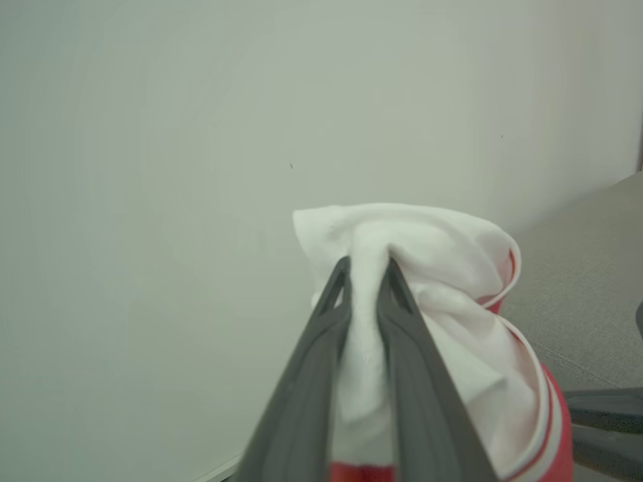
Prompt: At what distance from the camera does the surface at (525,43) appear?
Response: About 76.5 cm

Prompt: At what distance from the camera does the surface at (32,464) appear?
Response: About 50.3 cm

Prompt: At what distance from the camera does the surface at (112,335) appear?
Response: About 52.3 cm

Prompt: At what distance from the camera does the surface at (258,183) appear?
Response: About 57.5 cm

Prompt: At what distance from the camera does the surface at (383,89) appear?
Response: About 63.8 cm

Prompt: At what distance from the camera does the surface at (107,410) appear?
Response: About 53.9 cm

